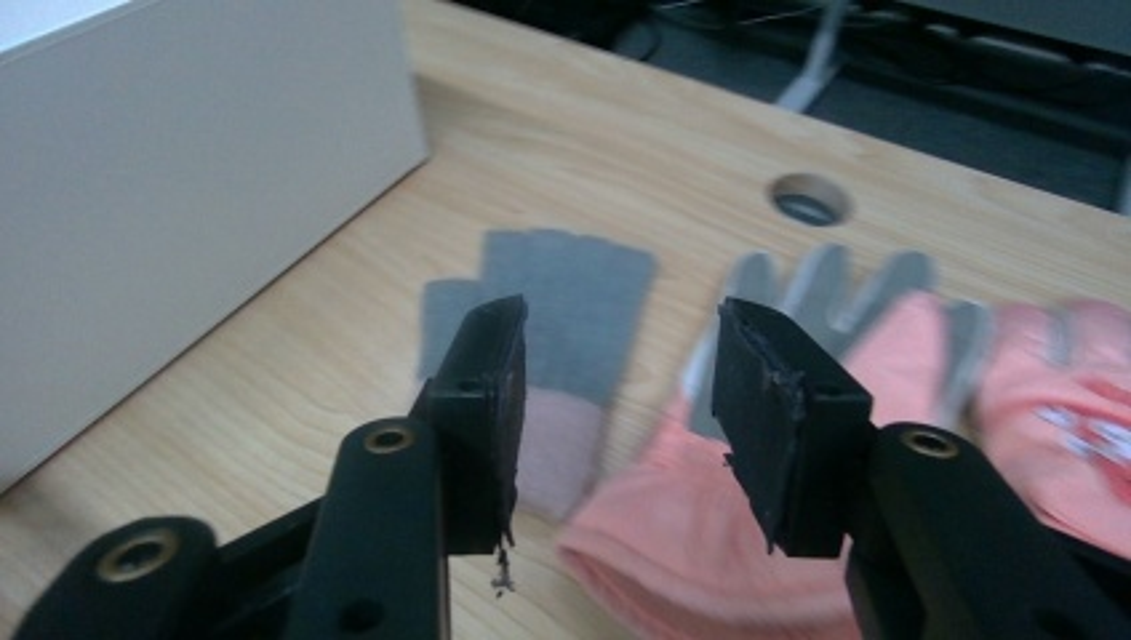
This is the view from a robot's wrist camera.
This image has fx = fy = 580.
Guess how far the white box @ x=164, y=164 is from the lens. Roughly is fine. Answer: 23 centimeters
